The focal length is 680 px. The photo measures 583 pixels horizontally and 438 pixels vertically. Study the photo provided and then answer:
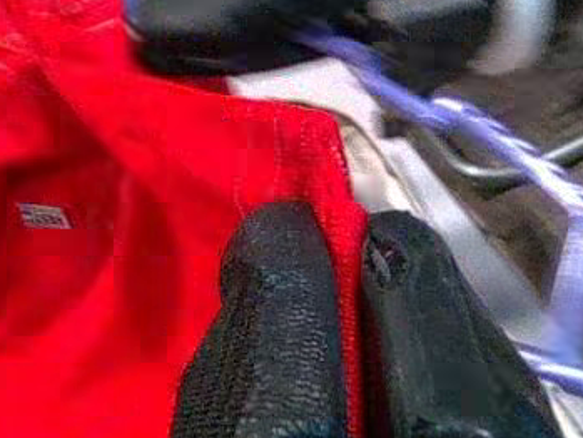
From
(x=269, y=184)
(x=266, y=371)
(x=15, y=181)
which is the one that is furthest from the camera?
(x=15, y=181)

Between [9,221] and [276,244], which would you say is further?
[9,221]

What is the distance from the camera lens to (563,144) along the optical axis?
73.9 centimetres

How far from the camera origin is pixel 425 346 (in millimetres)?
65

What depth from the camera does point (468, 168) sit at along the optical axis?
747 millimetres

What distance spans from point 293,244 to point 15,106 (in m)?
0.16

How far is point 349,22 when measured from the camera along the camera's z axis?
191 millimetres

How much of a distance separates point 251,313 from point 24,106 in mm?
171

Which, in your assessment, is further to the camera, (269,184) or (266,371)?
(269,184)

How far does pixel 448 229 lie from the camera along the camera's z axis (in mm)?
333

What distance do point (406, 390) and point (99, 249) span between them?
0.20m

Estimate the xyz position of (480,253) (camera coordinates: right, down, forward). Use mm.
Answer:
(87, 16, 318)

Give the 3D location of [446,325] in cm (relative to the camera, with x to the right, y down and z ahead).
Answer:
(1.5, 1.0, 6.7)

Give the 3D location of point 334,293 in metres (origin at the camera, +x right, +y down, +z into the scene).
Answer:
(0.004, 0.008, 0.072)

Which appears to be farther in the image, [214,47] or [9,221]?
[9,221]

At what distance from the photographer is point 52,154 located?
0.22 m

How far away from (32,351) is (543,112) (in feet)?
2.27

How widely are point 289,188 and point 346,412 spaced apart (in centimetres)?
5.9

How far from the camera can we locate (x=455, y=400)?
60 millimetres

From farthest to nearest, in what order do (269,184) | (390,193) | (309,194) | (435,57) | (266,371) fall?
(390,193) → (435,57) → (269,184) → (309,194) → (266,371)

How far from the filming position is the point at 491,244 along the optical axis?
32.1 centimetres

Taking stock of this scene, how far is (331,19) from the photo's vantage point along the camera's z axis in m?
0.19
